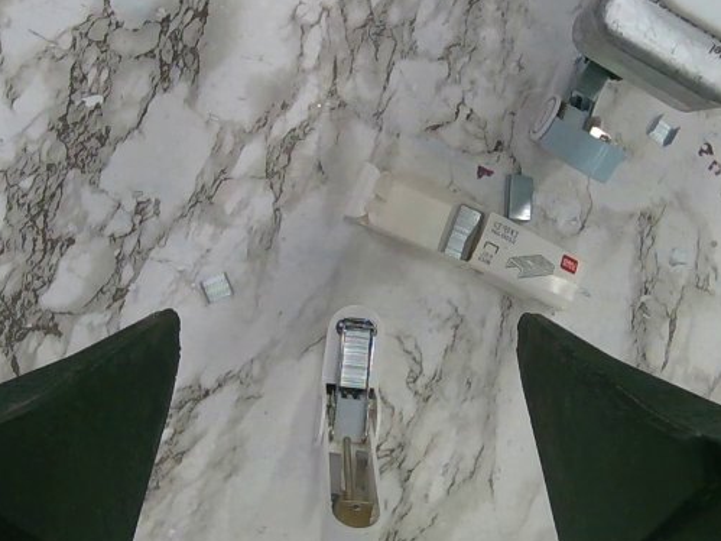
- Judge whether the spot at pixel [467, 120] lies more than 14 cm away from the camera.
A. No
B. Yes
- B.
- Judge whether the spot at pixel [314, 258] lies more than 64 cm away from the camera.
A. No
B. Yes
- A.
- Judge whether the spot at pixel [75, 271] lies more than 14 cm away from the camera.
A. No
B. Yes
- B.
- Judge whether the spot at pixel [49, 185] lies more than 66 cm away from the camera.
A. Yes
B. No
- B.
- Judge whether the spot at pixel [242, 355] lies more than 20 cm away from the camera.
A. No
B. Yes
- B.
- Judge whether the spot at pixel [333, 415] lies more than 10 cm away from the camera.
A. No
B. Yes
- B.
